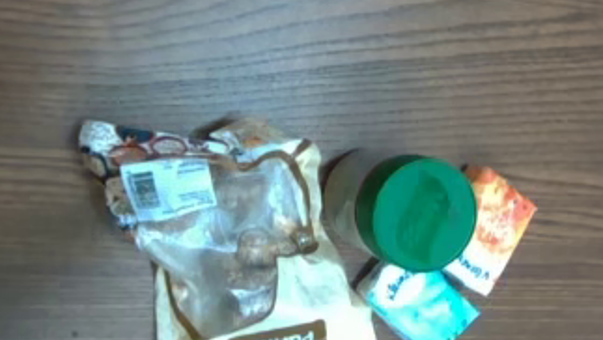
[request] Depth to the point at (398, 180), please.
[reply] I'd estimate 33.8 centimeters.
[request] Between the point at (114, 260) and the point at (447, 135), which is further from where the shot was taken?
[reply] The point at (447, 135), it's more distant.
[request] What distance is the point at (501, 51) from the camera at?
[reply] 44.6 centimeters or so.
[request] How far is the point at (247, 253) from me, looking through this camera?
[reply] 37.0 centimeters or so.
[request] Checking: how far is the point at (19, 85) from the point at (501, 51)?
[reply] 32.8 centimeters
